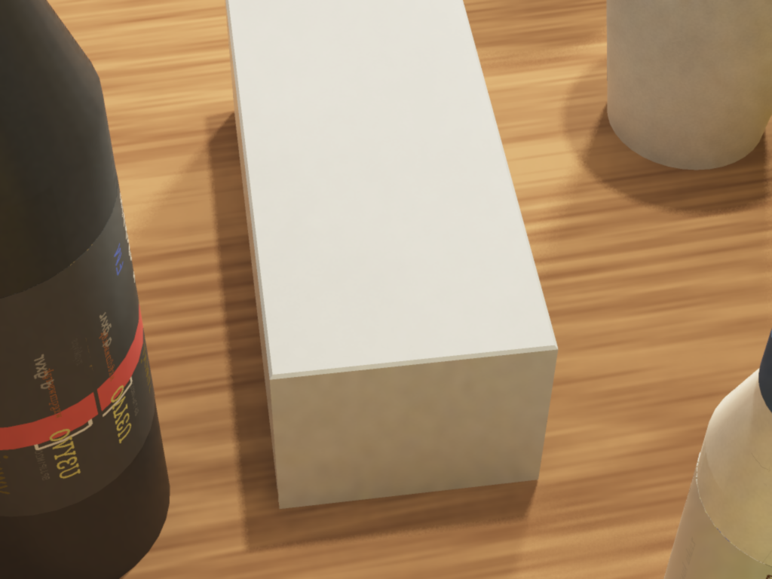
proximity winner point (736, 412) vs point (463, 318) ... Point (736, 412).
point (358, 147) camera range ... 41.2 cm.
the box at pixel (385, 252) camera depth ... 38.7 cm.
